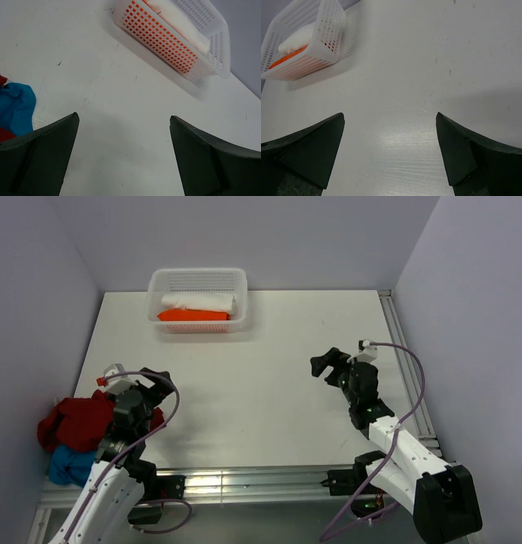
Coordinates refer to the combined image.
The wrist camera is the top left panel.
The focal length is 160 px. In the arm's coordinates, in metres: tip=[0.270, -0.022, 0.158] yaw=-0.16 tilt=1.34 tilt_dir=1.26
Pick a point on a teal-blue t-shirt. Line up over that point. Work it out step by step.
Teal-blue t-shirt: pixel (16, 106)
Where the gripper would land: (78, 139)
Gap right in the image ≈ -0.096 m
Gap up in the image ≈ 0.034 m
Image right, in the arm's axes = (cos(yaw), sin(yaw)) = (cos(-0.16), sin(-0.16)) = (0.987, -0.159)
Image up, in the arm's axes = (-sin(yaw), cos(yaw)) = (0.159, 0.987)
Move = gap right * image right + gap up * image up = -0.096 * (0.987, -0.159) + 0.034 * (0.159, 0.987) = (-0.089, 0.049) m
Goal = tip + move = (0.270, -0.022) + (-0.089, 0.049) = (0.181, 0.027) m
Distance to move = sqrt((-0.089)^2 + 0.049^2) = 0.102 m
Lined up already (within 0.02 m)? 0.102 >= 0.02, so no
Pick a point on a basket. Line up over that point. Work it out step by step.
Basket: pixel (212, 53)
Where the gripper would land: (78, 139)
Gap right in the image ≈ 0.332 m
Gap up in the image ≈ 0.270 m
Image right, in the arm's axes = (cos(yaw), sin(yaw)) = (cos(-0.16), sin(-0.16)) = (0.987, -0.159)
Image up, in the arm's axes = (-sin(yaw), cos(yaw)) = (0.159, 0.987)
Move = gap right * image right + gap up * image up = 0.332 * (0.987, -0.159) + 0.270 * (0.159, 0.987) = (0.371, 0.214) m
Goal = tip + move = (0.270, -0.022) + (0.371, 0.214) = (0.641, 0.192) m
Distance to move = sqrt(0.371^2 + 0.214^2) = 0.428 m
Lined up already (within 0.02 m)? 0.428 >= 0.02, so no
